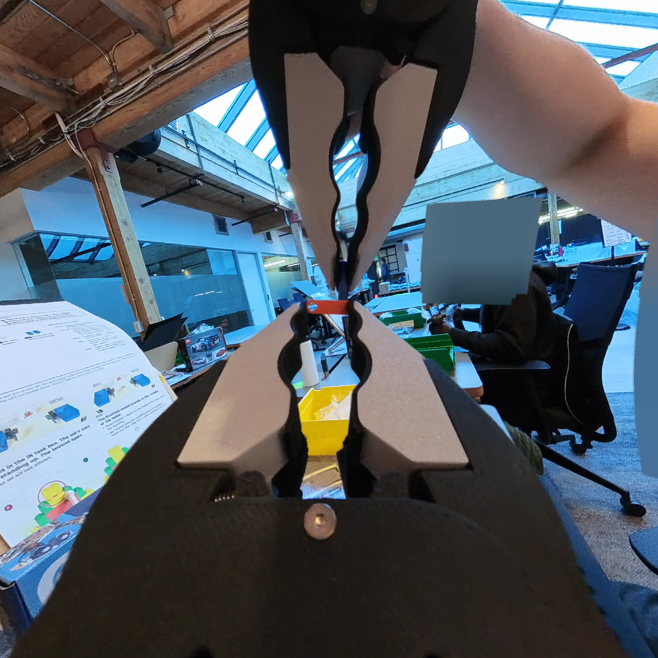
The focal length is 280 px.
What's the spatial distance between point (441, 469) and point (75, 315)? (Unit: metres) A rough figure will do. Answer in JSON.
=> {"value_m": 0.71}
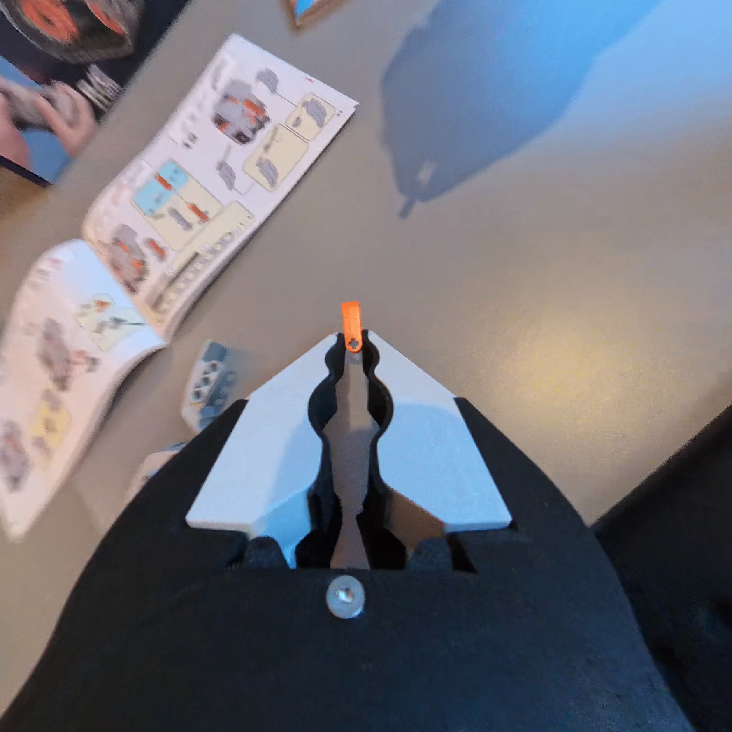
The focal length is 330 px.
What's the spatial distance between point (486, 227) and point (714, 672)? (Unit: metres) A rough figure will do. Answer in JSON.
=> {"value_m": 0.17}
